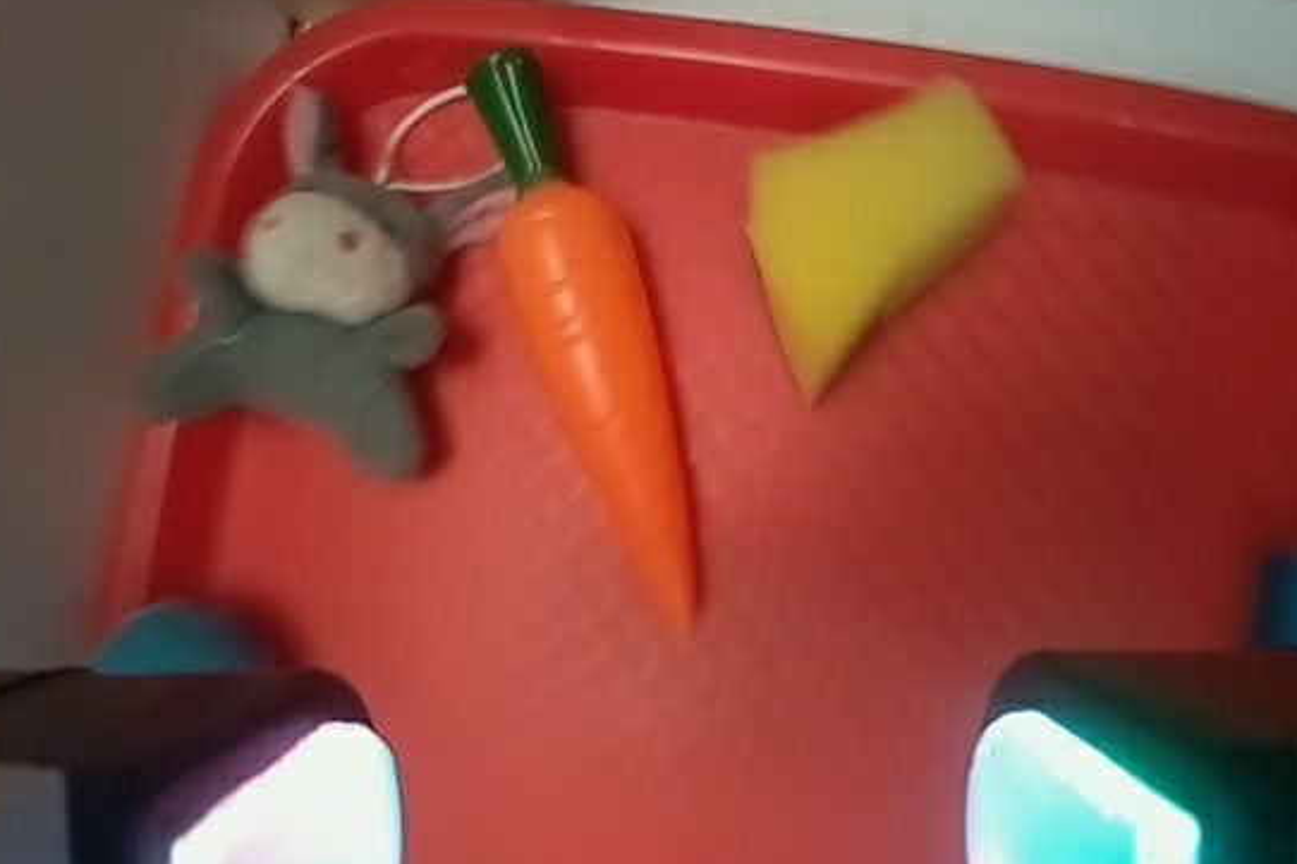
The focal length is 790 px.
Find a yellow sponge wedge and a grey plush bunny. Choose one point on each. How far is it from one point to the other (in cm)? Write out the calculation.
Yellow sponge wedge: at (869, 221), depth ≈ 14.9 cm
Grey plush bunny: at (314, 312), depth ≈ 16.3 cm
Gap in the image plane ≈ 11.3 cm
Depth gap = 16.3 − 14.9 = 1.4 cm
Distance = √(gap in the image plane² + depth gap²) = √(11.3² + 1.4²) = 11.4 cm
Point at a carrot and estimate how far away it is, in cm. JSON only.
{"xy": [604, 379], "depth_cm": 16.5}
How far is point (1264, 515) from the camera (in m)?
0.16
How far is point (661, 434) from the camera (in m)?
0.17
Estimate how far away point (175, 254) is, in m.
0.18
